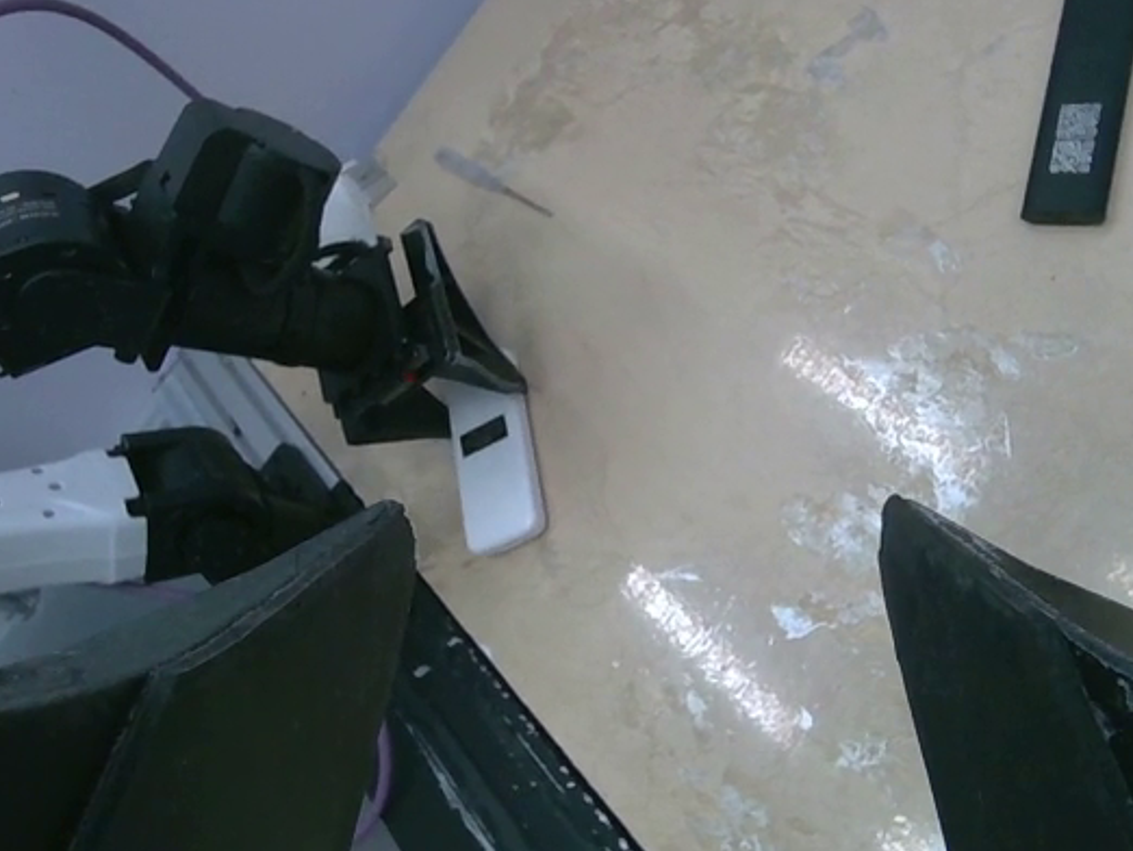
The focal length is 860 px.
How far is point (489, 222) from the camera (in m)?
0.64
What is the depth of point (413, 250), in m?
0.51
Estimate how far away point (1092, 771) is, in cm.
7.7
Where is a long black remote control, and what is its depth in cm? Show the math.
Position in the image: (1099, 29)
Edges: (1049, 86), (1124, 100)
Apparent size = √((1124 − 1049)² + (100 − 86)²) = 76 px
Real size ≈ 3.7 cm
Distance = focal length × real size / apparent size = 860 × 3.7 / 76 = 41.9 cm
